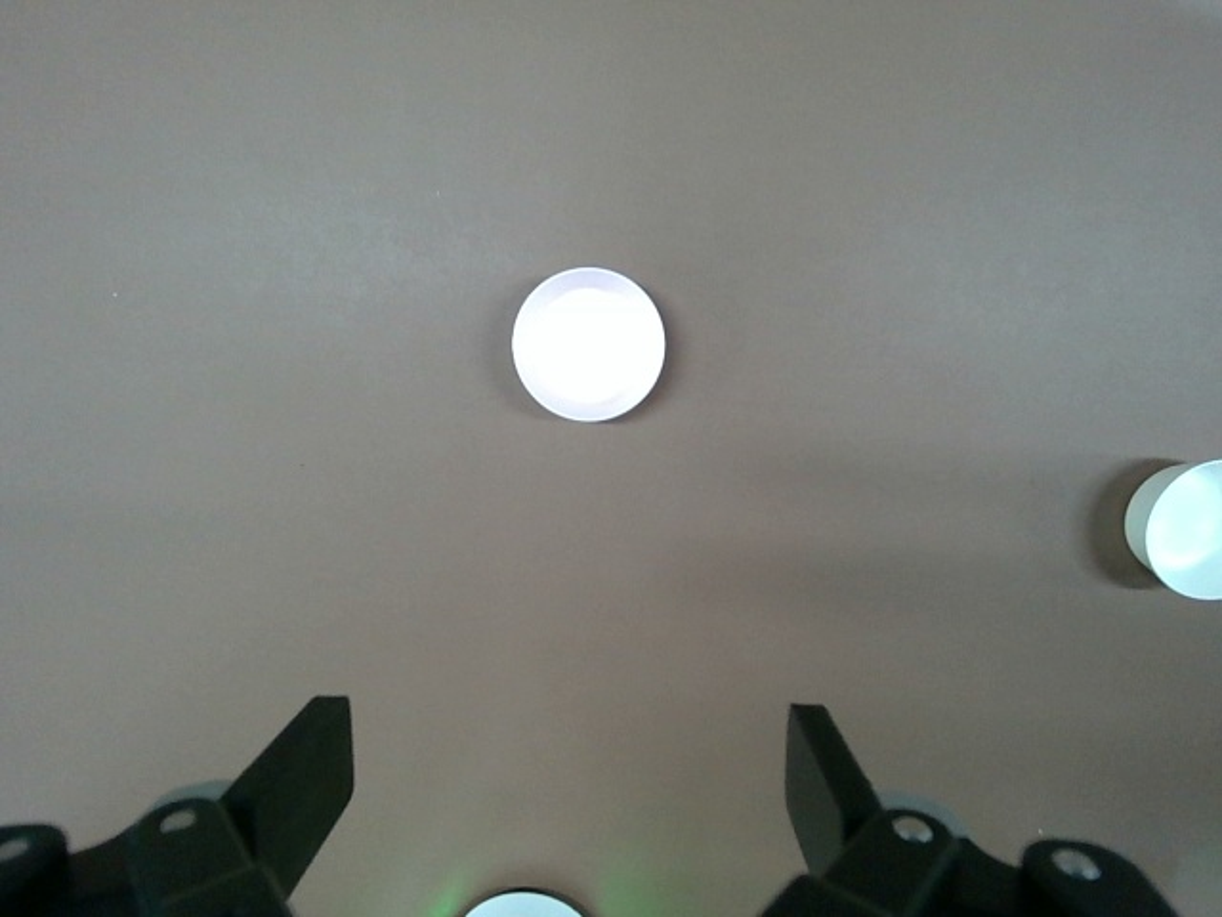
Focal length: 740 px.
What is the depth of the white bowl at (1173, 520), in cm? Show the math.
Physical size ≈ 10.2 cm
Opposite edges: (1173, 467), (1173, 589)
Apparent size = 589 - 467 = 122 px
Depth = focal length × physical size / apparent size = 740 × 10.2 / 122 = 61.9 cm
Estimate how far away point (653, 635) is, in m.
0.663
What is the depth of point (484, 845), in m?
0.694
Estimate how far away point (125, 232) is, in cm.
60.8
